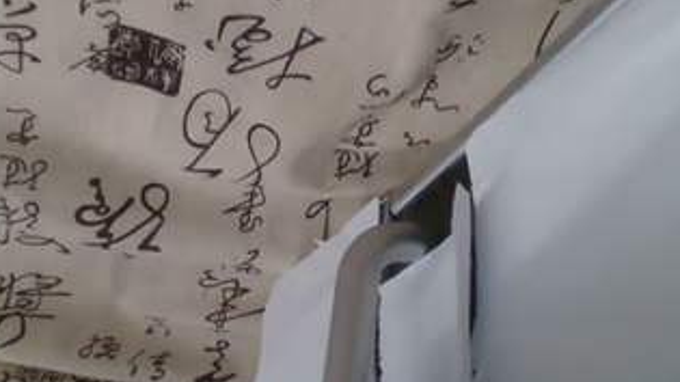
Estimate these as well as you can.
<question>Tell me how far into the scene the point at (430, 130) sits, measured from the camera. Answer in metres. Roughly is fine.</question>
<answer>0.37 metres</answer>
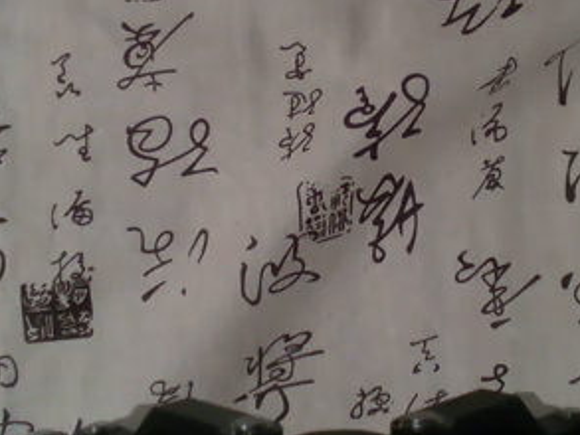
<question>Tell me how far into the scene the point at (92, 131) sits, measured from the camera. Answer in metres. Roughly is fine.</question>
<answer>0.41 metres</answer>
